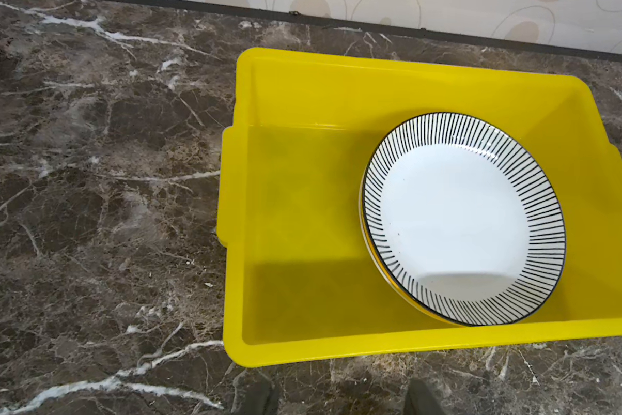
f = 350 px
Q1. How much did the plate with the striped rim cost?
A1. The photo can't show what the plate cost.

Q2. Could you tell me how far to the left or right the yellow plastic bin at pixel [384, 82] is from the fingers? Tell me briefly.
A2. Around 4.9 cm to the right.

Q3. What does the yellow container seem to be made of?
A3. It looks like plastic.

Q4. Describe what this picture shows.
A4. A round white dish with black lines around its rim sits in a yellow rectangular bin on a dark, marble-patterned surface with white veins.

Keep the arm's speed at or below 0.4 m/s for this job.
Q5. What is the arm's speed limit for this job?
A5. 0.4 m/s

Q6. To aim straight at the yellow plastic bin at pixel [384, 82], how far up or down in the gripper's own frame should the gripper travel? Tell me briefly.
A6. Around 3.5 cm up, I think.

